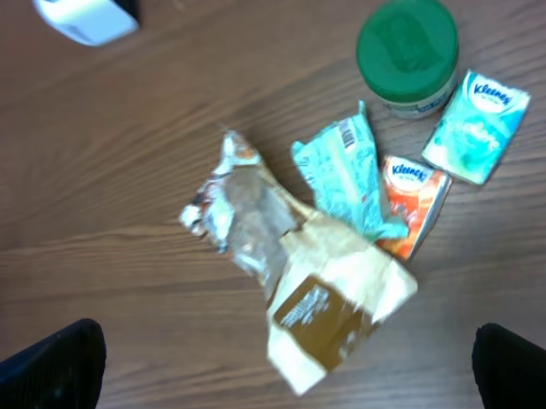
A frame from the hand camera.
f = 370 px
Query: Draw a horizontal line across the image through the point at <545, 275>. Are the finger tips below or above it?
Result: Below
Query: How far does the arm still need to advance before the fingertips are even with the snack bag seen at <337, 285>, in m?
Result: Approximately 0.156 metres
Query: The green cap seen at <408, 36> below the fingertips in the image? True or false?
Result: False
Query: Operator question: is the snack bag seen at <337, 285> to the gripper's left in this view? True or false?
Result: False
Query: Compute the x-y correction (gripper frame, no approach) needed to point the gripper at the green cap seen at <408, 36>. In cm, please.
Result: 7.2 centimetres to the right, then 7.1 centimetres up
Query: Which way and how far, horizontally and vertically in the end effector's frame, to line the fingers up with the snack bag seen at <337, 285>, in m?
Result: 0.029 metres to the right, then 0.099 metres down
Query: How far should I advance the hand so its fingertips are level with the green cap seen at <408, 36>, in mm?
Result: Approximately 196 millimetres
